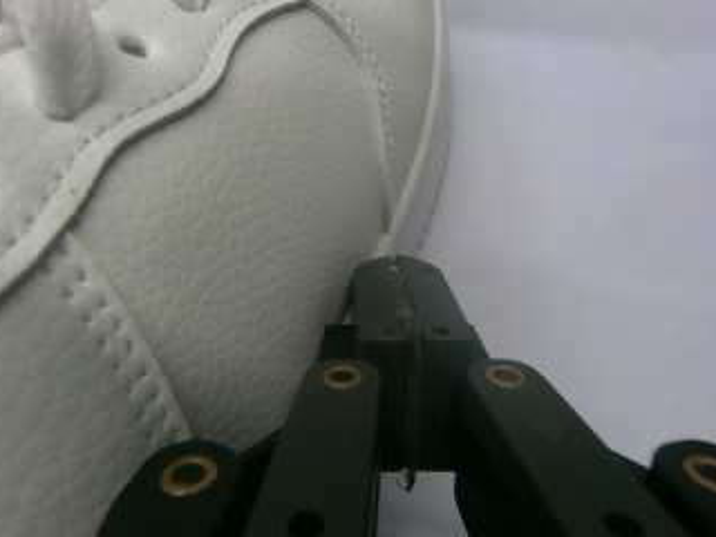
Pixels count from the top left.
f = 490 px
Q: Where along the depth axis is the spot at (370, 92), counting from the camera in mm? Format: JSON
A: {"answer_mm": 101}
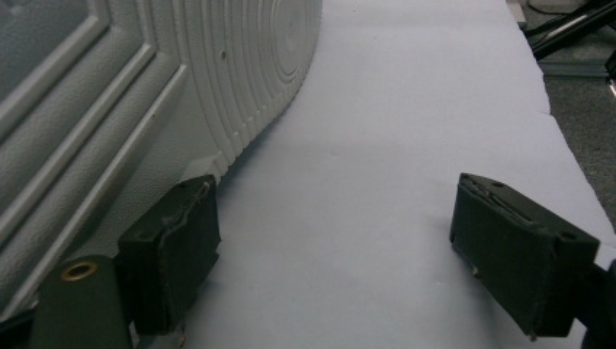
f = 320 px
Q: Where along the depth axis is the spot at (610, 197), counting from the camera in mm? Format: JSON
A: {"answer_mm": 780}
